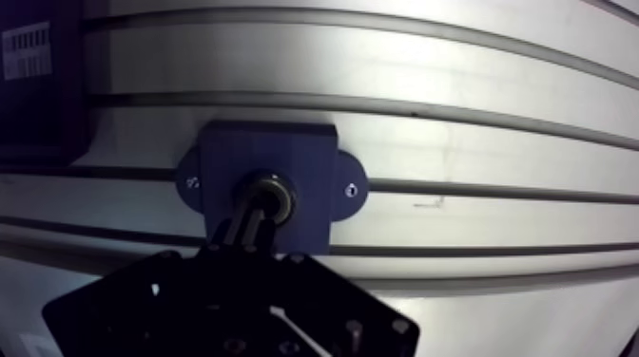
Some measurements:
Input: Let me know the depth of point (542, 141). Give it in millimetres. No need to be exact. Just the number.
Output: 216
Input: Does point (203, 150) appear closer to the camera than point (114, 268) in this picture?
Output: Yes.
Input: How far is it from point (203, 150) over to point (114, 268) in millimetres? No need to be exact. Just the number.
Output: 139
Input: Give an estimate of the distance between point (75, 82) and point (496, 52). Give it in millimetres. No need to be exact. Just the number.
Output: 261
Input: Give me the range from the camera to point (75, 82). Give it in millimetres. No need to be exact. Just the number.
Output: 183
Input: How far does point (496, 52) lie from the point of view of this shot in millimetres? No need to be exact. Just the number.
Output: 193
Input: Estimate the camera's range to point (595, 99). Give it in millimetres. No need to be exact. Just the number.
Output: 202
